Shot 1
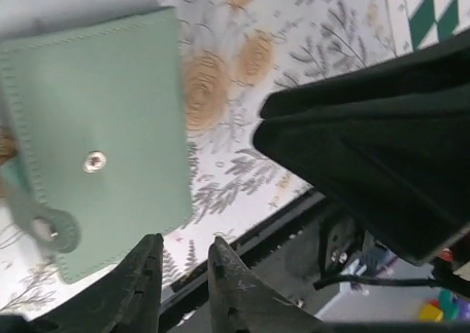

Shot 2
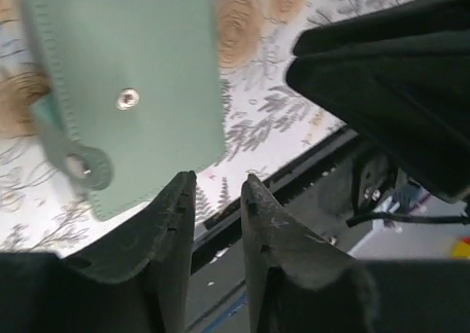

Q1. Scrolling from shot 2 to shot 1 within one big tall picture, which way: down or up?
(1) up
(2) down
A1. (1) up

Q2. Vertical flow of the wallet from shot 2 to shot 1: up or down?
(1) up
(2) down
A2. (2) down

